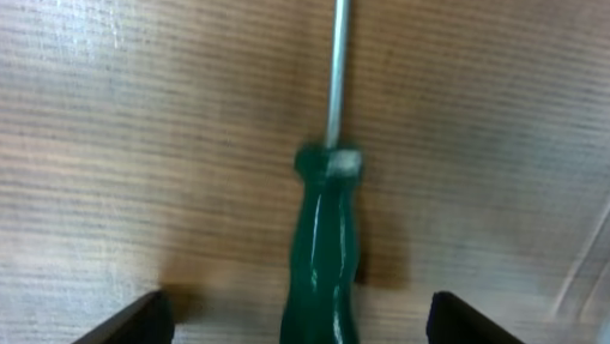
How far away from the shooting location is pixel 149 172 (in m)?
0.09

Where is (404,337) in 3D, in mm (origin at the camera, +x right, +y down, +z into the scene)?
(28, 46, 108)

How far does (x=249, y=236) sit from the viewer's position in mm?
97

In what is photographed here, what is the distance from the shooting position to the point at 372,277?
4.04 inches

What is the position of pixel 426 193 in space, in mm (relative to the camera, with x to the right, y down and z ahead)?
(31, 5, 98)

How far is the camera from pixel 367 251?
101mm

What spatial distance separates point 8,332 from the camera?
0.10 meters

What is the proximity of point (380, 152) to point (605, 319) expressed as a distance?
0.285 ft

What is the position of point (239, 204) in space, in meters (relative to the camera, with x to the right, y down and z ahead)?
(-0.016, 0.008, 0.095)

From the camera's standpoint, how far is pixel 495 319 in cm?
10.9

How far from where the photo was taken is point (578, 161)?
0.10m

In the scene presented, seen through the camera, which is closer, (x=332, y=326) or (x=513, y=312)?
(x=332, y=326)

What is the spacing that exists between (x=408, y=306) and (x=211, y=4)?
0.09 m

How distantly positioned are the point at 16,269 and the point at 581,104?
0.14 m

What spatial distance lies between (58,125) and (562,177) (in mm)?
124

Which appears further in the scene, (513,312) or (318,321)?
(513,312)

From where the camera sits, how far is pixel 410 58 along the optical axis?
0.294ft

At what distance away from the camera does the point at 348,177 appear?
0.08 metres

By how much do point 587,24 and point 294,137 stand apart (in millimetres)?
75

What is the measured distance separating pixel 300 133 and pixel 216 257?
0.123ft
